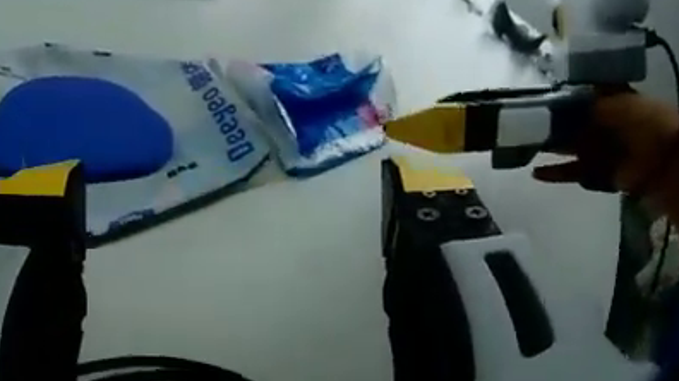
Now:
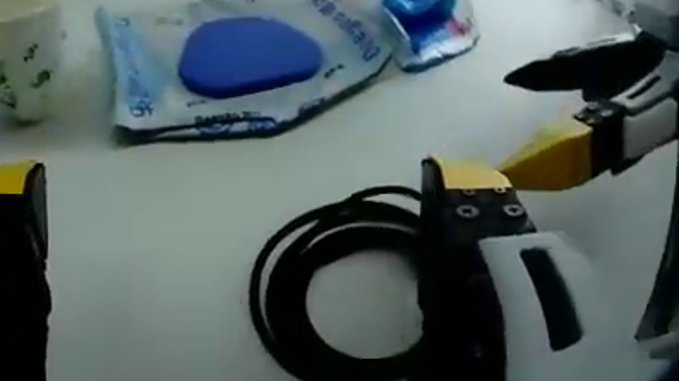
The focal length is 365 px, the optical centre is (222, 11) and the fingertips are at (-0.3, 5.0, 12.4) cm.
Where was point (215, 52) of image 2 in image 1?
[32, 120]
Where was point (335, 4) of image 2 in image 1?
[211, 74]
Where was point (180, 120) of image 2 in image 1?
out of view
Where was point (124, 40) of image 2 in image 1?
out of view
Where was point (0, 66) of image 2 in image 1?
out of view
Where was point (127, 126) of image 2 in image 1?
out of view
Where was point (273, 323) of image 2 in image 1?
out of view
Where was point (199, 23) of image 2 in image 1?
[29, 77]
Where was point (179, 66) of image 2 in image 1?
out of view
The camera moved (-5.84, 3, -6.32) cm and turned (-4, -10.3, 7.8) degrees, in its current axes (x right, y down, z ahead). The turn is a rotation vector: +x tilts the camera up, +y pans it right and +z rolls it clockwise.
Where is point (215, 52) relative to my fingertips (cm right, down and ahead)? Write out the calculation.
In image 1: (32, 120)
Lens distortion: too large to triangulate
Depth ≈ 25.7 cm
Right of the camera = (x - centre x) · depth / focal length = (215 - 222) · 25.7 / 365 = -0.5 cm
Down from the camera = (y - centre y) · depth / focal length = (52 - 11) · 25.7 / 365 = 2.9 cm
From the fingertips = (right, down, depth) - fingertips = (-0.5, 2.9, 25.7) - (-0.3, 5.0, 12.4) = (-0.2, -2.1, 13.3) cm
Would closing now pinch that exact spot? no
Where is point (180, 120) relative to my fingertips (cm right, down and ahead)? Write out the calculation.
In image 1: out of view, so can't triangulate
Depth ≈ 20.5 cm
Right of the camera ≈ -2.4 cm
Down from the camera ≈ 6.4 cm
From the fingertips = (right, down, depth) - fingertips = (-2.4, 6.4, 20.5) - (-0.3, 5.0, 12.4) = (-2.1, 1.4, 8.1) cm
Would closing now pinch that exact spot? no
